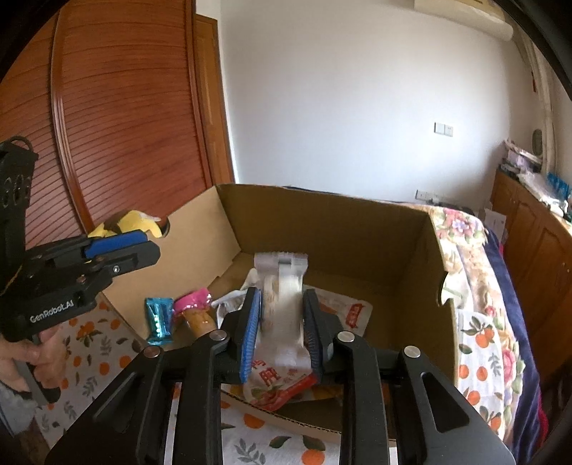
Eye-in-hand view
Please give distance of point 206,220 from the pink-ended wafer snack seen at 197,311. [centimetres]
Just about 13.3 cm.
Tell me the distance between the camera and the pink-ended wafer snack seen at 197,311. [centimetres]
Around 23.4 cm.
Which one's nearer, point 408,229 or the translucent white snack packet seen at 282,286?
the translucent white snack packet seen at 282,286
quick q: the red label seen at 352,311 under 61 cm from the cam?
Yes
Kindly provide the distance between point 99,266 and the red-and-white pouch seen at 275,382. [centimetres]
Best guess: 16.8 cm.
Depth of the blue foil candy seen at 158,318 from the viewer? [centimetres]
About 21.9 cm.
